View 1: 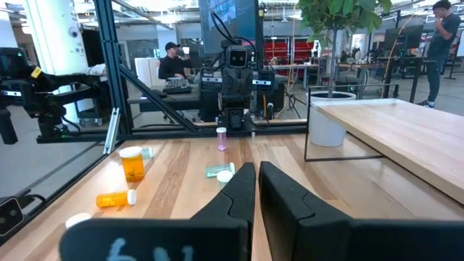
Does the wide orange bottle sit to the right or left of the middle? left
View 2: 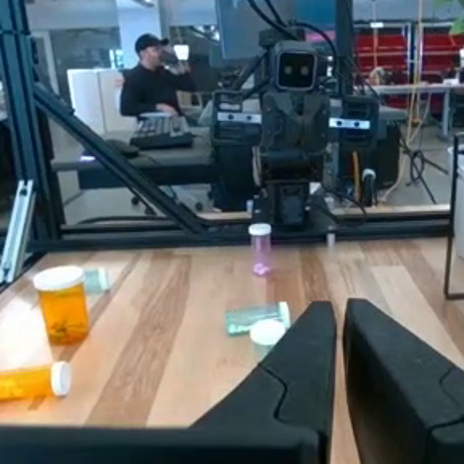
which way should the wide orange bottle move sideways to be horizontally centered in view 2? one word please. right
